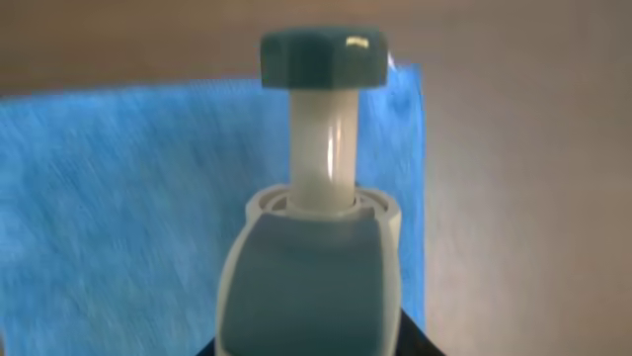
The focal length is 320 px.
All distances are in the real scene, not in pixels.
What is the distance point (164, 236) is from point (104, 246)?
0.141ft

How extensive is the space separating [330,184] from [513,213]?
19.5 cm

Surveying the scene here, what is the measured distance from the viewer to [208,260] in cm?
21.5

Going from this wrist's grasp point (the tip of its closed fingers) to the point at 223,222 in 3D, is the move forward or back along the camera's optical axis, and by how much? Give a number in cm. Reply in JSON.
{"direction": "forward", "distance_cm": 11.7}

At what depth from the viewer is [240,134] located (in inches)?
8.29

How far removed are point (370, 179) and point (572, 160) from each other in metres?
0.13

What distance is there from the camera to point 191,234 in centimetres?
21.5

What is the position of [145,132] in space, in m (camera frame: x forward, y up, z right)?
(0.213, 0.032, -0.109)

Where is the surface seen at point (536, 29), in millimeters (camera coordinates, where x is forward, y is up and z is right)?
(206, 98, 148)

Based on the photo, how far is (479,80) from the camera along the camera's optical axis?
0.684ft

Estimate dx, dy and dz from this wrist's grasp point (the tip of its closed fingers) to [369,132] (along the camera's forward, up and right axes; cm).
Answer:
(10.9, 6.6, 3.9)

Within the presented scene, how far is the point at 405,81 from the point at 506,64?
0.07 meters

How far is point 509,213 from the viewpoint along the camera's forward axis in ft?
0.69

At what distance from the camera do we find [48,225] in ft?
0.71

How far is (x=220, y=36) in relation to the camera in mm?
211

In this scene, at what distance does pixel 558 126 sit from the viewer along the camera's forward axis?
0.683 feet

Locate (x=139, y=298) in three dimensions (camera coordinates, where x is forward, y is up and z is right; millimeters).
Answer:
(217, -81, -116)

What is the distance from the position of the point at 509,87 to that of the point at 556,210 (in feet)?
0.28

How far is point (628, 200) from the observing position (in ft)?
0.69

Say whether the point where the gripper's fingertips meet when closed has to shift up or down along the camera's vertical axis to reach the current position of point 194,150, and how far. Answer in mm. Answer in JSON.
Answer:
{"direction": "up", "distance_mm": 55}

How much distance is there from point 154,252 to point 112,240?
31mm

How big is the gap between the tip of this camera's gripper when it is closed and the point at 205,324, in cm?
15.3
